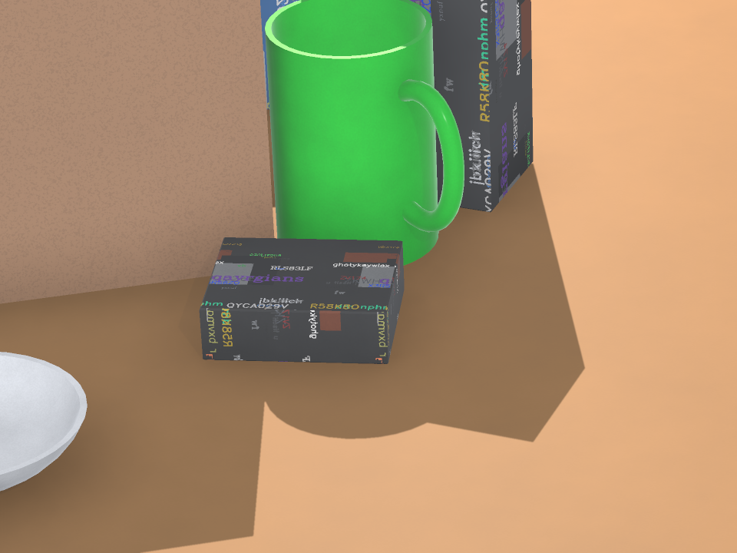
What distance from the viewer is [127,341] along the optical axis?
1.378 metres

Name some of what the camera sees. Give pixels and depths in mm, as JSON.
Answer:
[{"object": "mug", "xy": [359, 124], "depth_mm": 1391}]

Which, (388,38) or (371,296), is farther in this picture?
(388,38)

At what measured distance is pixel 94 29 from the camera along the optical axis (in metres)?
1.361

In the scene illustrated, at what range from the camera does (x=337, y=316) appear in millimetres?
1340

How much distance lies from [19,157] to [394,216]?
0.182m

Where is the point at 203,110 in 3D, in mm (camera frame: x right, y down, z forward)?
(-77, -78, 1392)

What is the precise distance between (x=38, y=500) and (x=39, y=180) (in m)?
0.192

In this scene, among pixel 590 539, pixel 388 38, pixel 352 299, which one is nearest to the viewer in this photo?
pixel 590 539

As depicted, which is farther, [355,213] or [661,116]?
[661,116]

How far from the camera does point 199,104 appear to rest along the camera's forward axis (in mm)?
1389

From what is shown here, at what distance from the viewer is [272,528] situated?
123.3 cm

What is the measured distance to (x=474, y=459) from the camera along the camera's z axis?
127.5cm

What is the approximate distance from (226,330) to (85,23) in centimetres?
15.6

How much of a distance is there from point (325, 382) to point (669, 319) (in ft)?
0.547

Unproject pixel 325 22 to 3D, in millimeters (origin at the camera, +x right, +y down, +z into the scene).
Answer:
(-21, -124, 1447)

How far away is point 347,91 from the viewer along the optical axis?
1.383 m

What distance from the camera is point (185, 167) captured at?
1.403 meters
